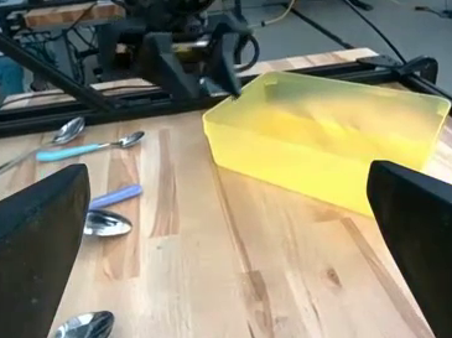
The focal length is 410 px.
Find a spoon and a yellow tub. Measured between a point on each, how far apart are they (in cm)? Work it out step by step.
Spoon: pixel (71, 130), depth: about 62.3 cm
Yellow tub: pixel (307, 126), depth: about 59.2 cm
Difference across the image: about 35.5 cm
Depth difference = 62.3 - 59.2 = 3.1 cm
Straight-line distance = sqrt(difference across the image^2 + depth difference^2) = sqrt(35.5^2 + 3.1^2) = 35.6 cm
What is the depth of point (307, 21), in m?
3.700
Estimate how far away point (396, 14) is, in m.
4.126
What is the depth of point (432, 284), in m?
0.084
